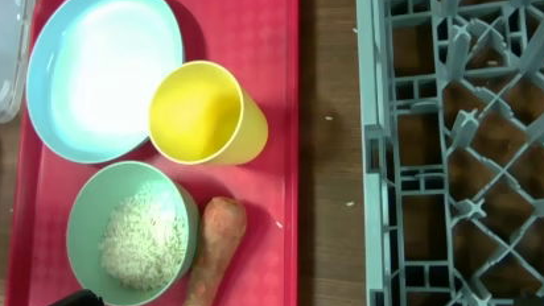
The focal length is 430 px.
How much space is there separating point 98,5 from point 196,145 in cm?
21.4

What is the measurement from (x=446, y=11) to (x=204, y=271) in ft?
0.918

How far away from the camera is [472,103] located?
1.047 feet

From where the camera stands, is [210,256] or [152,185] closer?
[210,256]

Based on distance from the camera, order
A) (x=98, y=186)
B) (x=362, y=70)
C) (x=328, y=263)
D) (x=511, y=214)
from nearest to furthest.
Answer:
1. (x=362, y=70)
2. (x=511, y=214)
3. (x=328, y=263)
4. (x=98, y=186)

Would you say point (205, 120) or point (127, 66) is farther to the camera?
point (127, 66)

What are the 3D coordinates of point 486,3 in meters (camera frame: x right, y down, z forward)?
(0.167, -0.117, 0.321)

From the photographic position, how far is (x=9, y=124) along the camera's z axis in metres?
0.490

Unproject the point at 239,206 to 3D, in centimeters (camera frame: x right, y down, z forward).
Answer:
(-2.6, 4.4, 35.2)

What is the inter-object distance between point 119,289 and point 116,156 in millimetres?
120

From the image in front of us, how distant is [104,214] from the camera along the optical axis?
0.398 metres

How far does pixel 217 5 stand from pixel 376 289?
0.304 metres

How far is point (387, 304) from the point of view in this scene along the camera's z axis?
241 millimetres

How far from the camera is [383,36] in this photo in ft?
0.908

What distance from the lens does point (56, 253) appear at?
44.0 cm

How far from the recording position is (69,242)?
37.9 centimetres

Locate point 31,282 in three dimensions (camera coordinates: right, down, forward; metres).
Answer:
(-0.241, 0.131, 0.445)

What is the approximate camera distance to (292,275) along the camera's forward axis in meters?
0.341

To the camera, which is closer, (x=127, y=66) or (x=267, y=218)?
(x=267, y=218)

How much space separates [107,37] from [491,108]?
0.374 meters

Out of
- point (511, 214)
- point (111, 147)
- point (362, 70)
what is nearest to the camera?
point (362, 70)

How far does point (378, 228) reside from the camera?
240 mm

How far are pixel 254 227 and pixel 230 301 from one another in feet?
0.217
